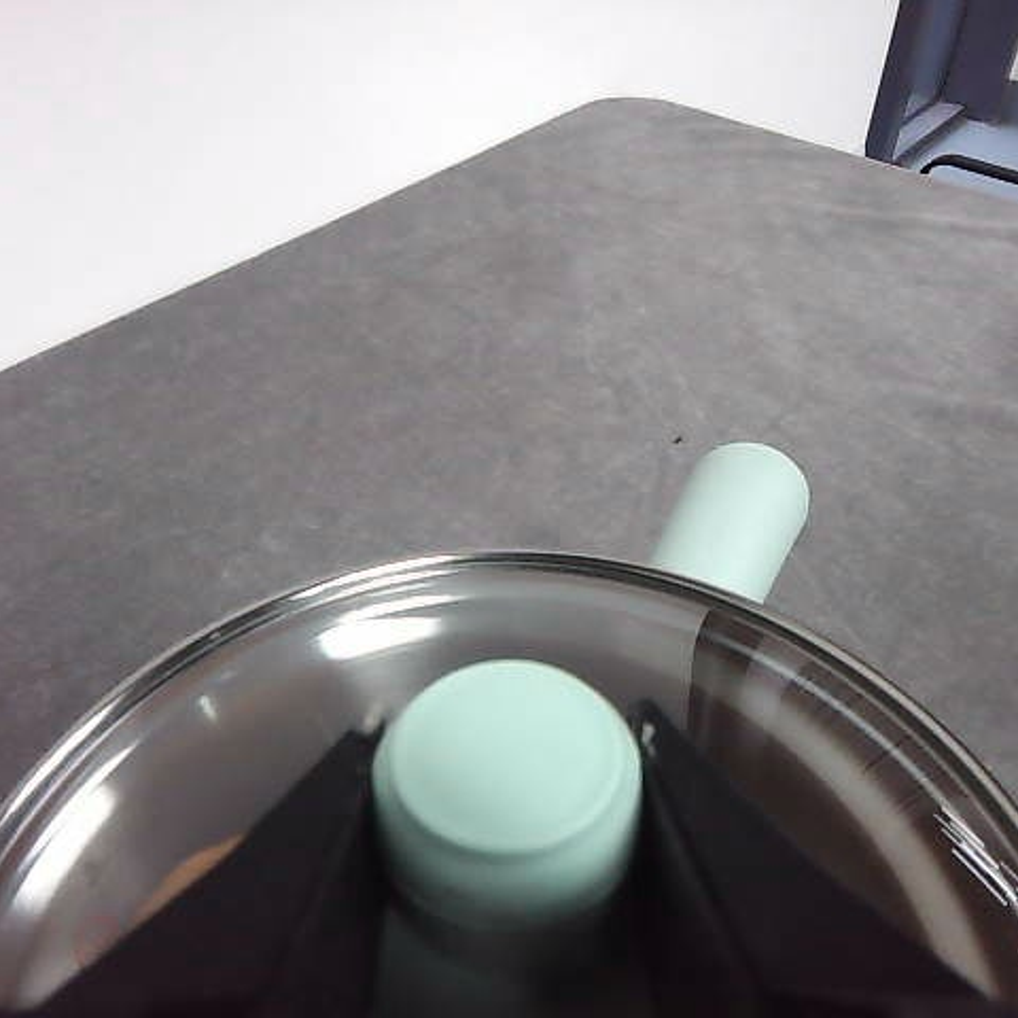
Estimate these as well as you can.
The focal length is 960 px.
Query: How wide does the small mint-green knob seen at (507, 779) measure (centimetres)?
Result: 2.6 cm
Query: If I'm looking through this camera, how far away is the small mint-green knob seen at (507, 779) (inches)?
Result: 3.6 in
